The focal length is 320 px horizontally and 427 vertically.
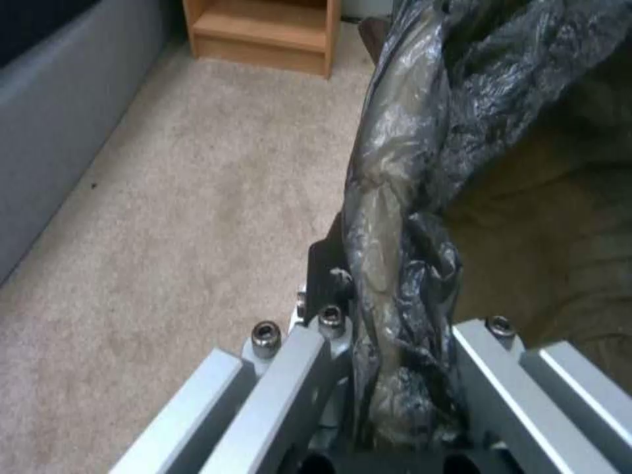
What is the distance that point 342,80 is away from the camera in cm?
88.0

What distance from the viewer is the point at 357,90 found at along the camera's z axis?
857 millimetres

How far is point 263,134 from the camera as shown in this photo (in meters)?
0.73

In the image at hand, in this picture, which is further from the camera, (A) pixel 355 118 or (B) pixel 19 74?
(A) pixel 355 118

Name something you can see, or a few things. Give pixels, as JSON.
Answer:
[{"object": "folded black bag", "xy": [395, 218]}]

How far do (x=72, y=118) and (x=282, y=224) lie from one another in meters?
0.40

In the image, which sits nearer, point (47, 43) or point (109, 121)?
point (47, 43)

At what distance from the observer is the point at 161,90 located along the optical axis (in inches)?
31.33

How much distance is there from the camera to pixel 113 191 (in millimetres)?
610

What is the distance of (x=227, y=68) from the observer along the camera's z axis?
870 millimetres

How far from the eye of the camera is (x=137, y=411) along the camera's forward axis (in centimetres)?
41.1

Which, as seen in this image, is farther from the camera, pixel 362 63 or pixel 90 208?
pixel 362 63

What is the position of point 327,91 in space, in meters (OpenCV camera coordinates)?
(0.032, -0.293, 0.847)

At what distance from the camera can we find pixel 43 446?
1.260ft

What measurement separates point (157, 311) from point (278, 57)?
0.61 m

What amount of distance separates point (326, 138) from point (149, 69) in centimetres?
48.6

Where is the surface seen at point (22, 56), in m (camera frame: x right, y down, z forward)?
(-0.444, -0.208, 0.482)

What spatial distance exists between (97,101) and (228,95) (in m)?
0.28
